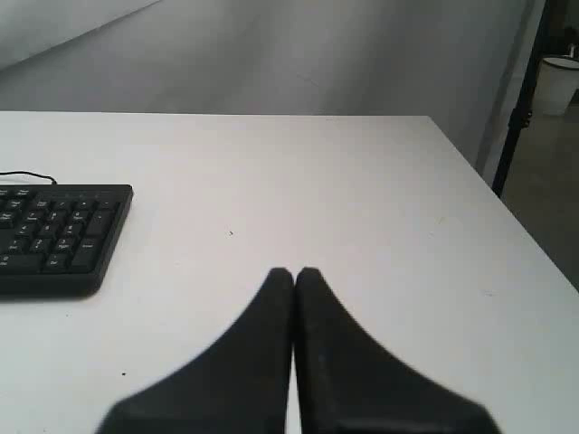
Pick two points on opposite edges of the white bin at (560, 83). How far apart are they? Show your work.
Real span ≈ 37.0 cm
Edges: (551, 115), (563, 56)
Apparent span = √((563 − 551)² + (115 − 56)²) = 60 px
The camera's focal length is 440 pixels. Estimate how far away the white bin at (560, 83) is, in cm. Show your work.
Distance = focal length × real span / apparent span = 440 × 37.0 / 60 = 271.3 cm
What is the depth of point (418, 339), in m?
0.33
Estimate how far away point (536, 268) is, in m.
0.40
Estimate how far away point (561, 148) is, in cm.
253.5
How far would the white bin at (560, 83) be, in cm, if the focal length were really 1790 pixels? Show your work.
Distance = focal length × real span / apparent span = 1790 × 37.0 / 60 = 1103.8 cm
